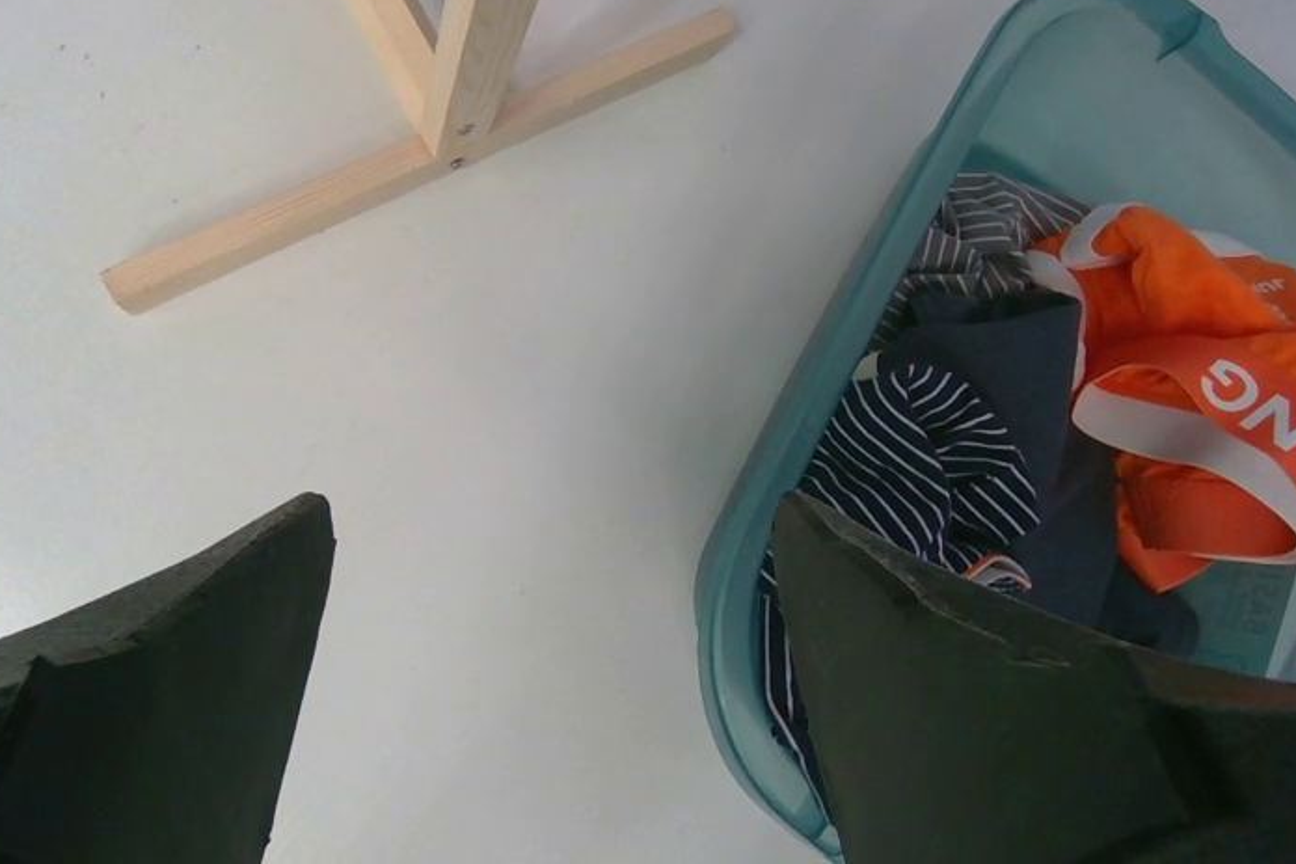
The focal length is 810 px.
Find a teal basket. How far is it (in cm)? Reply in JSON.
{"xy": [1110, 105], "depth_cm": 35.8}
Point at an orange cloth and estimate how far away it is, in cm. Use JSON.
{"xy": [1209, 328], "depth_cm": 31.7}
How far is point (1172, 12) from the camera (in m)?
0.33
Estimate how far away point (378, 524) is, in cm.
31.1
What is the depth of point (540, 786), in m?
0.32
